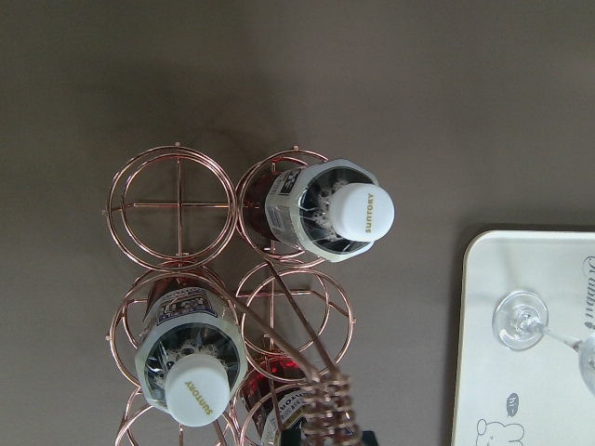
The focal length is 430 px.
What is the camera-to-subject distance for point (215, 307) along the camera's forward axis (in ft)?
0.909

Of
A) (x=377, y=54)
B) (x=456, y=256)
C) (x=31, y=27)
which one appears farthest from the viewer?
(x=456, y=256)

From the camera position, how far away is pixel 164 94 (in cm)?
39.8

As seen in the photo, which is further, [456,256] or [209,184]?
[456,256]

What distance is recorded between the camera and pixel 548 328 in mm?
494

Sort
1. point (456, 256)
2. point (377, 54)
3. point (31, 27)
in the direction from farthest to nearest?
point (456, 256) → point (377, 54) → point (31, 27)

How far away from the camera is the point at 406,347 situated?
1.526ft

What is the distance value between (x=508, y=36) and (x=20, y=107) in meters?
0.482

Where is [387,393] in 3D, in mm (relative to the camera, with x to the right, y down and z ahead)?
(96, 181, 465)

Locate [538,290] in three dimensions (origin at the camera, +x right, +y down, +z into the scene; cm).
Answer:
(27.2, 7.3, 48.7)

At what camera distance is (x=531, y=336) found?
488mm

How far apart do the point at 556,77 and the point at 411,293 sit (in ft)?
0.935

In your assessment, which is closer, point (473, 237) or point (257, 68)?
point (257, 68)

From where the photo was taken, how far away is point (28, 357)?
0.394 m

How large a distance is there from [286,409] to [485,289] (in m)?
0.263

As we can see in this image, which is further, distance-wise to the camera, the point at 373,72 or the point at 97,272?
the point at 373,72

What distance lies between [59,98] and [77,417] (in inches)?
11.65

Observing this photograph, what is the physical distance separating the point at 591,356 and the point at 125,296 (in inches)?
16.12

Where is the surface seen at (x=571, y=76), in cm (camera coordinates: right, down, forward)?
(30.1, -16.4, 47.5)

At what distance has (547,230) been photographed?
0.484 m

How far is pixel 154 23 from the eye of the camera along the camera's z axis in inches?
15.44

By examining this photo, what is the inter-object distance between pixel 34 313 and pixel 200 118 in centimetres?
23.4

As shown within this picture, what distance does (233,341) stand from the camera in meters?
0.249
